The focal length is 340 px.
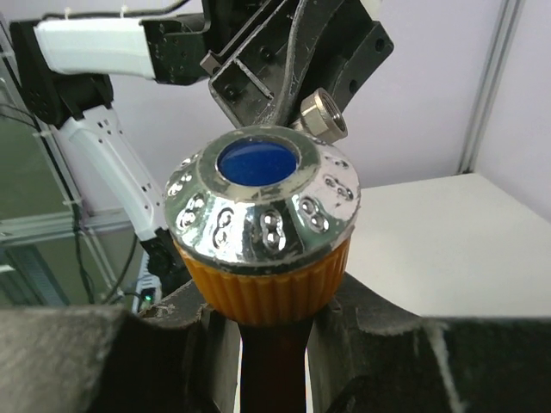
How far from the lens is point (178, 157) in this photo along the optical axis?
78.9 cm

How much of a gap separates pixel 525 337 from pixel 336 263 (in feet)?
0.128

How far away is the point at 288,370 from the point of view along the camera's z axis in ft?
0.301

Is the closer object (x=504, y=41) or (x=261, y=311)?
(x=261, y=311)

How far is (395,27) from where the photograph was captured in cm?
71.4

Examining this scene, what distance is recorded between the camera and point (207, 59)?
203mm

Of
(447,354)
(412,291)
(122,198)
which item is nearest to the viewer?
(447,354)

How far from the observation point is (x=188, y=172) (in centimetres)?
6.7

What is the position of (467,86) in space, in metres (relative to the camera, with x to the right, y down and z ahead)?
(0.463, -0.294, 0.817)

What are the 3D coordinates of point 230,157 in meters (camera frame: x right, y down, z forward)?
(-0.010, -0.010, 0.067)

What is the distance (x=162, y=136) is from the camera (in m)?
0.754

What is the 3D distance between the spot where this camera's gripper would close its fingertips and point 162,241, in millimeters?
382

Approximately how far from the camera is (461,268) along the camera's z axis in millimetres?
609

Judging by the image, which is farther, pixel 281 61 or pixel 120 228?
pixel 120 228

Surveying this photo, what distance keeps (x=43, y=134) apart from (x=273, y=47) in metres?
0.695

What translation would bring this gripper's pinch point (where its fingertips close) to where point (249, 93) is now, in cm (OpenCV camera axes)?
(-1.4, -8.1, 4.0)

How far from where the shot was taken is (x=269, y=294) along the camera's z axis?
66mm

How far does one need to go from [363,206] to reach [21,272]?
896mm

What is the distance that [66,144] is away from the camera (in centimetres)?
72.1

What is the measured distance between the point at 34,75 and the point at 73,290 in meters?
0.668

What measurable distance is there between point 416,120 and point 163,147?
622 mm

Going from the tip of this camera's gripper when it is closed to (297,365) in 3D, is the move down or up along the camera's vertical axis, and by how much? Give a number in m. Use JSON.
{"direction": "down", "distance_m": 0.027}

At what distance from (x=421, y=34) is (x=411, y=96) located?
0.135 metres

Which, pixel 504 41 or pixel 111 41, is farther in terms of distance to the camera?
pixel 504 41

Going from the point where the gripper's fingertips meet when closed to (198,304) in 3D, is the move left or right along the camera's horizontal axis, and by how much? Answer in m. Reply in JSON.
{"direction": "left", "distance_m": 0.017}

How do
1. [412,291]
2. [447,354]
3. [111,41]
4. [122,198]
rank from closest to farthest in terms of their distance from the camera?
[447,354], [111,41], [122,198], [412,291]

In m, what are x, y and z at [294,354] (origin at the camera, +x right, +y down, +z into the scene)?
(0.004, 0.040, 0.090)
